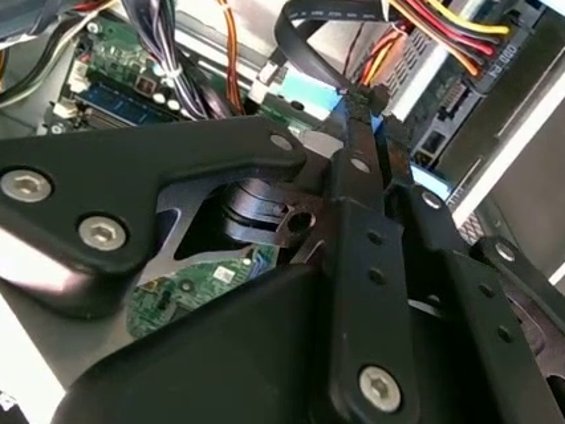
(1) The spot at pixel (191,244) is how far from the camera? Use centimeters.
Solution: From where the picture was taken, the spot at pixel (191,244) is about 11 cm away.
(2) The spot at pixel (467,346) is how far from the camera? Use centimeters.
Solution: From where the picture was taken, the spot at pixel (467,346) is about 8 cm away.
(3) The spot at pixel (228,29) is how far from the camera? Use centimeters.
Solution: From where the picture was taken, the spot at pixel (228,29) is about 28 cm away.
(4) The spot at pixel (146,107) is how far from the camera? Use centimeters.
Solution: From where the picture was taken, the spot at pixel (146,107) is about 32 cm away.
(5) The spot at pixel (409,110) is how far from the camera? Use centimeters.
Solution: From where the picture was taken, the spot at pixel (409,110) is about 18 cm away.
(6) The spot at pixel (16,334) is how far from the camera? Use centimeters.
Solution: From where the picture was taken, the spot at pixel (16,334) is about 7 cm away.
